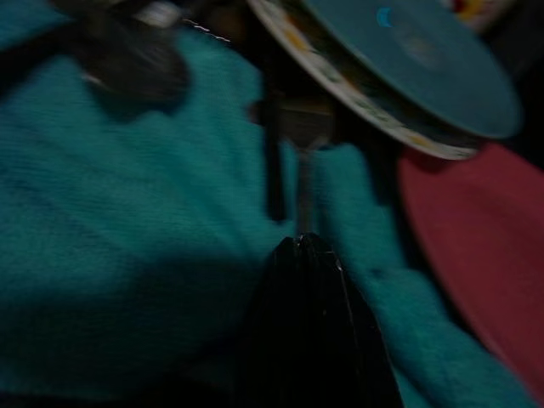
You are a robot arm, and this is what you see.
- The thin metal utensil handle near (303, 199) is how far from the camera?
- 0.127 metres
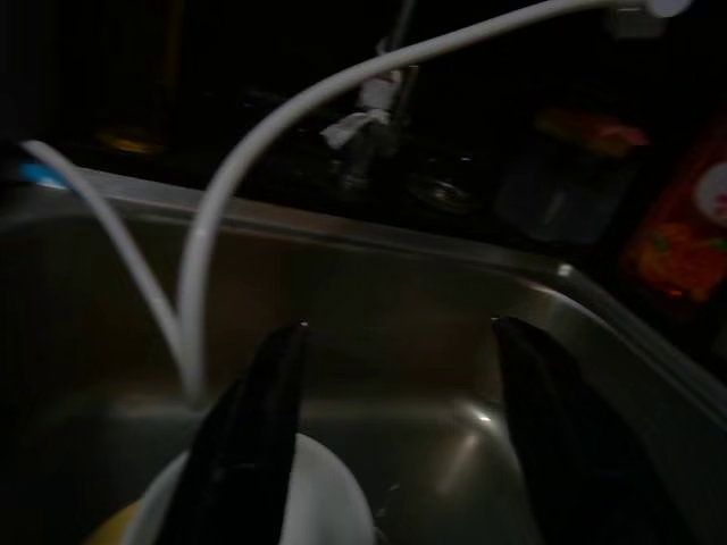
- The point at (275, 216) is how far from the camera?
- 0.356 metres
